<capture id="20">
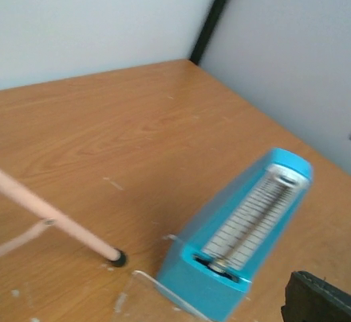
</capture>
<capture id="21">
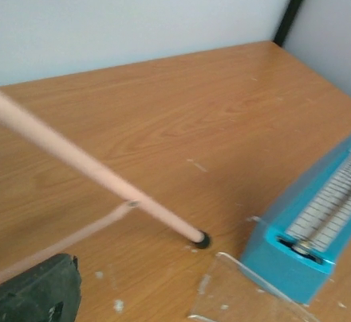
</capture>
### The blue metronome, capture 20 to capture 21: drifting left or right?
Right

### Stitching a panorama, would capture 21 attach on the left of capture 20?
Yes

